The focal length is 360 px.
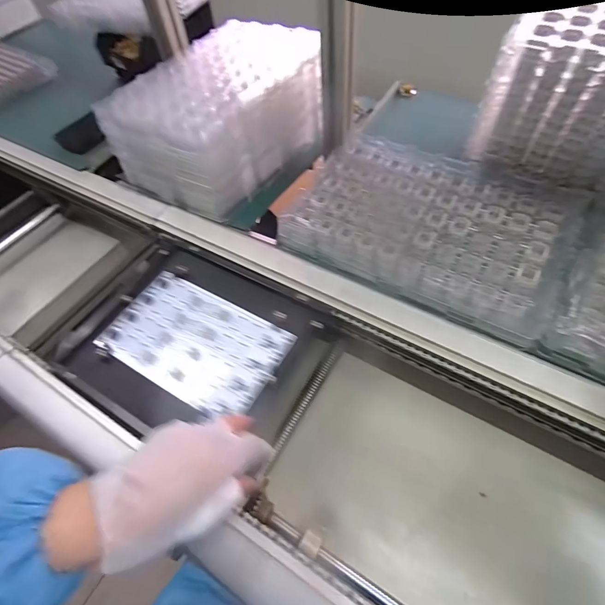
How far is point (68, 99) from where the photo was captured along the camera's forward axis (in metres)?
0.933

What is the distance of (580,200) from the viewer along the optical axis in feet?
1.476

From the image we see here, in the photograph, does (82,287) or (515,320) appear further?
(82,287)

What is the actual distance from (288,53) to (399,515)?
0.682m

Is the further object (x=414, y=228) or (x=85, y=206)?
(x=85, y=206)

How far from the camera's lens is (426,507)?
41.6 centimetres

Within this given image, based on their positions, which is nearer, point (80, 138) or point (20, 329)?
point (20, 329)

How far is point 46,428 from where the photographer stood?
0.395 meters

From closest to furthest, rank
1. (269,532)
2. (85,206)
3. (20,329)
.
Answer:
1. (269,532)
2. (20,329)
3. (85,206)

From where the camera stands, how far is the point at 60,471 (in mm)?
267

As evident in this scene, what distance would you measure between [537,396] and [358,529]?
0.243 m

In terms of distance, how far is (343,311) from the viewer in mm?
456

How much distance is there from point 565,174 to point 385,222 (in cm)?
27.0

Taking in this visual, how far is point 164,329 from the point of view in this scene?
0.459m

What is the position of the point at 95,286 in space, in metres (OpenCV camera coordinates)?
(-0.406, -0.032, 0.712)

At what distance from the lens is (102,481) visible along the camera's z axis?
10.25 inches

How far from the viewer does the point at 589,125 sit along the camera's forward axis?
44.5 centimetres

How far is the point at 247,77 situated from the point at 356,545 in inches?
25.59

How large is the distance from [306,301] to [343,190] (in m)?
0.173

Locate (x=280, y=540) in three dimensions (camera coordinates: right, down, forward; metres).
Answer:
(-0.020, 0.217, 0.330)

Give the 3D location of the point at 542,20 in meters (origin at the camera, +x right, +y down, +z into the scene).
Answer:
(0.284, -0.333, 0.428)

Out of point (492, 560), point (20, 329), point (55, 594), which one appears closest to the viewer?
point (55, 594)

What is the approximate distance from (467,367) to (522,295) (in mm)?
99
